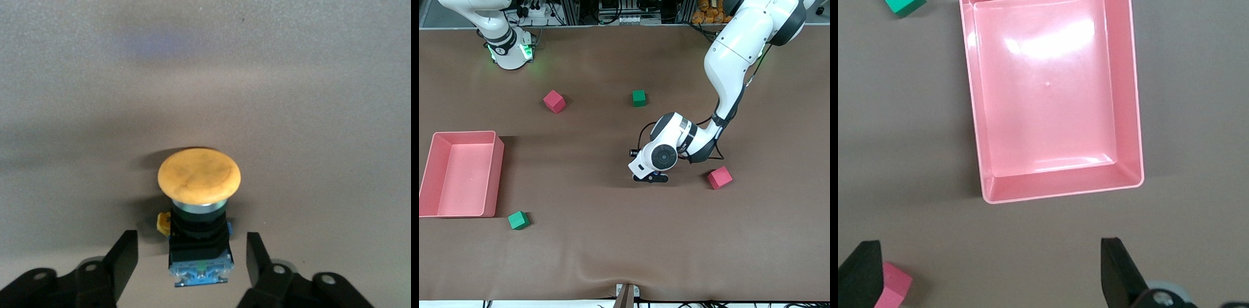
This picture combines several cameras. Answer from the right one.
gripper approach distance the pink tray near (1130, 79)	0.402 m.
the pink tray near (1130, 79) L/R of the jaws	Right.
